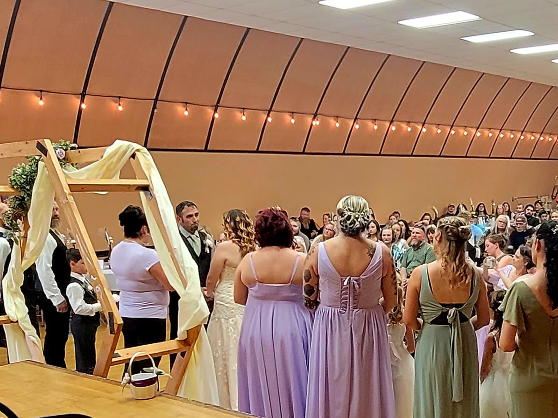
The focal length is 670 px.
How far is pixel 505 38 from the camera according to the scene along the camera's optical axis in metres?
9.11

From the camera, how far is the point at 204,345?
3.82 m

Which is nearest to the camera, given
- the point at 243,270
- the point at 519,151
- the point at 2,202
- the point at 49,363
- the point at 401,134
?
the point at 243,270

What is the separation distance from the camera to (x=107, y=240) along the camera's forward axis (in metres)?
7.42

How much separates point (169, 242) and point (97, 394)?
4.41ft

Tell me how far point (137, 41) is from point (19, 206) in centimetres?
497

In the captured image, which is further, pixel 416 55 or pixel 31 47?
pixel 416 55

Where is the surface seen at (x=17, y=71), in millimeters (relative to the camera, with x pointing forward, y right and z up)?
(8256, -3123, 1648)

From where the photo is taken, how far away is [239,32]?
9.53 meters

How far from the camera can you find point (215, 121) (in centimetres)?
1050

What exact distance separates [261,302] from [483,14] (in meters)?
5.28

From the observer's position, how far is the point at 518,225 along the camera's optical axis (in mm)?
7811

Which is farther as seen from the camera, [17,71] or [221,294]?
[17,71]

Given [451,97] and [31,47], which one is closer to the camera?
[31,47]

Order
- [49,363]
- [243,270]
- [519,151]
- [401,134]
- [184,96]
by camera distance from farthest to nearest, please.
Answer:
[519,151] > [401,134] > [184,96] > [49,363] > [243,270]

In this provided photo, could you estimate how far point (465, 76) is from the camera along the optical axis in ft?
43.3

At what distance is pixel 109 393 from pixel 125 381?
0.27 feet

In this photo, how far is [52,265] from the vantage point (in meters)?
5.09

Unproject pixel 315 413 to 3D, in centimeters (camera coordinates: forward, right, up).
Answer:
(375, 21, -115)

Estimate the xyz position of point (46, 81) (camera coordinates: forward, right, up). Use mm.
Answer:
(8577, -2888, 1583)

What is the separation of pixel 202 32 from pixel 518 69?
615 centimetres

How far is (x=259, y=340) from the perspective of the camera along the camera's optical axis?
3.91 m

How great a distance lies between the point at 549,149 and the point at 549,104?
1910 mm
